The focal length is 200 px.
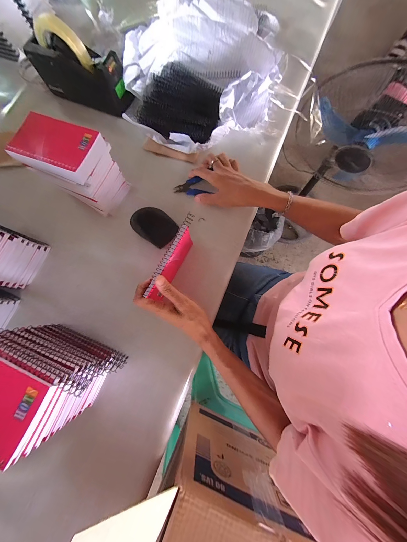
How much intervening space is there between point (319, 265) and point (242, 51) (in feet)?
1.526

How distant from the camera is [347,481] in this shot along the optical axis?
6.43 inches

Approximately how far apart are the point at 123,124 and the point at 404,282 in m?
0.573

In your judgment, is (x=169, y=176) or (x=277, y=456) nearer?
(x=277, y=456)

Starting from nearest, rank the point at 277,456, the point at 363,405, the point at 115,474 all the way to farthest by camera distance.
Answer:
the point at 363,405, the point at 277,456, the point at 115,474

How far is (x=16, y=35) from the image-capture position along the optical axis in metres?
0.474

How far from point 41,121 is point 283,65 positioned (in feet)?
1.790

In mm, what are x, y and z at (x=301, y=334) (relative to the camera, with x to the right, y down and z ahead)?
(121, 78, 248)

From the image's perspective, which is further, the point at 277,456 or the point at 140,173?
the point at 140,173

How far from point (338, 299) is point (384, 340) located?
0.068 m

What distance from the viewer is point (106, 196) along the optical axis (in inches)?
15.16

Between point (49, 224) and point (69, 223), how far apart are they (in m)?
0.041

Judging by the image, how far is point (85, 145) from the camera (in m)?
0.314

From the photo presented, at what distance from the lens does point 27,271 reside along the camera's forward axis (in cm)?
37.9

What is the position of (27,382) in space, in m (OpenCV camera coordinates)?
(-0.185, 0.118, 0.212)

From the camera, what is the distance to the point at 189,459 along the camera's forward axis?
337mm

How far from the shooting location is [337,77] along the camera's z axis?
0.484m

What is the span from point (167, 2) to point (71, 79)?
0.776ft

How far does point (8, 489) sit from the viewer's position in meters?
0.309

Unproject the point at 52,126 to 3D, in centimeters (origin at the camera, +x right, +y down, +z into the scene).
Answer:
(-24.3, -23.2, 32.3)

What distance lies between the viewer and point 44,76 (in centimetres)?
44.1

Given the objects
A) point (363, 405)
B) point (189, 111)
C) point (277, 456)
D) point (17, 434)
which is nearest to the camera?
point (363, 405)

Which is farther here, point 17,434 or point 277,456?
point 277,456
